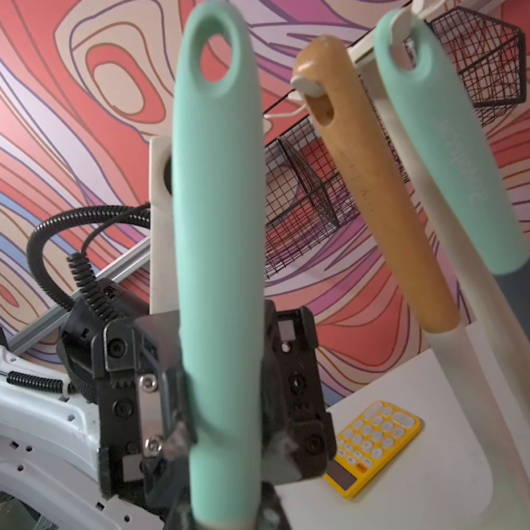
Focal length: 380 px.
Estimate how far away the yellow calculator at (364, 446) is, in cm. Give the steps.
True span ≈ 14.0 cm
Edge pixels: (329, 482), (403, 409)
Span in pixels = √((403 − 329)² + (482 − 409)²) = 104 px
Depth = focal length × true span ÷ span in pixels = 380 × 14.0 ÷ 104 = 51.2 cm
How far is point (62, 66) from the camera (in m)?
0.55
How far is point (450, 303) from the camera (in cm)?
16.5
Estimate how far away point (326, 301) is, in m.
0.66
